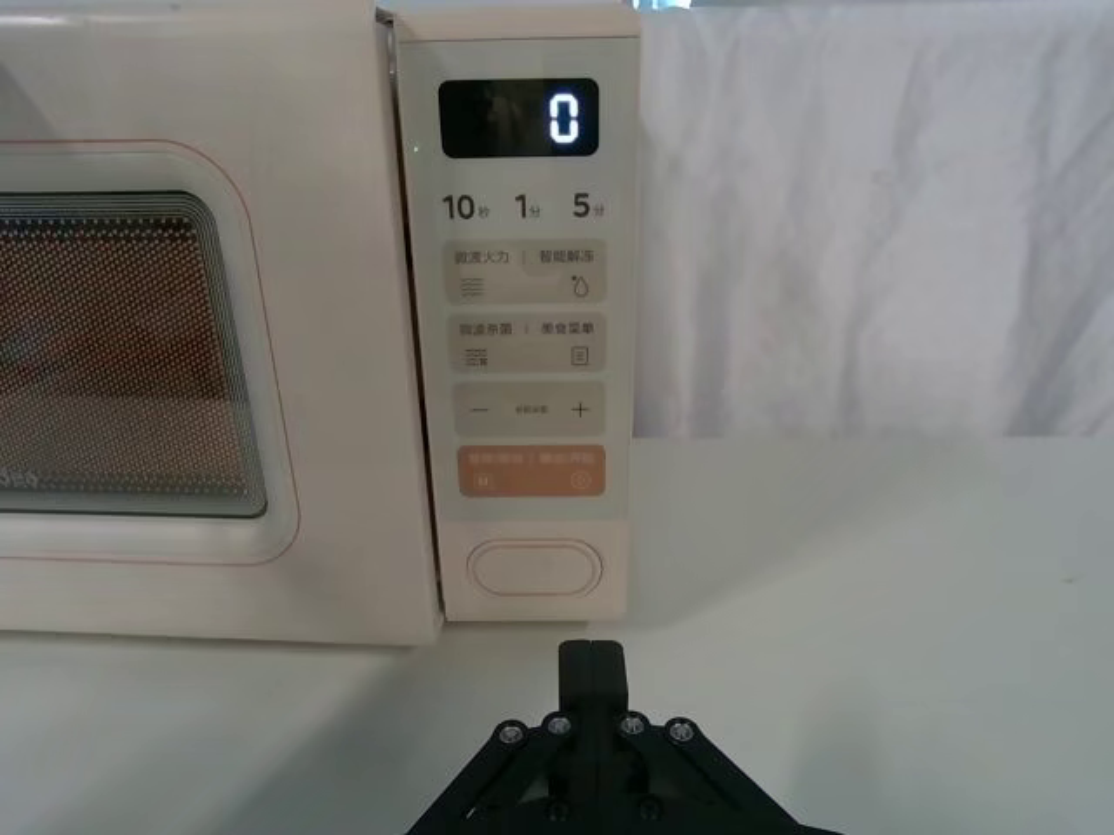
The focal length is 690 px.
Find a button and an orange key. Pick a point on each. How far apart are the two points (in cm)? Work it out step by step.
Button: pixel (535, 567), depth ~ 29.0 cm
Orange key: pixel (531, 470), depth ~ 27.2 cm
Difference across the image ~ 4.2 cm
Depth difference = 29.0 - 27.2 = 1.8 cm
Distance = sqrt(difference across the image**2 + depth difference**2) = sqrt(4.2**2 + 1.8**2) = 4.6 cm
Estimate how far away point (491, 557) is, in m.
0.29
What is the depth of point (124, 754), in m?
0.25
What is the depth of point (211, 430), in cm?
27.2
